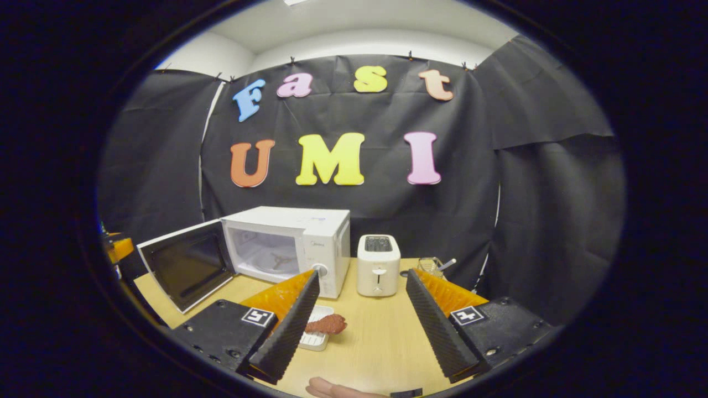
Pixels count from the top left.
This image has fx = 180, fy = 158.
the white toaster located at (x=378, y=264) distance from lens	47.5 centimetres
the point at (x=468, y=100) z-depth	77.1 centimetres
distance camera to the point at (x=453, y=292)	8.8 centimetres
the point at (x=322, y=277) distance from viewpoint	45.3 centimetres
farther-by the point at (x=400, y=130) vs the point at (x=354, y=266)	14.6 centimetres
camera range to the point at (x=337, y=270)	48.9 centimetres
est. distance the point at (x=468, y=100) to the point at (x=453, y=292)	123.4 centimetres
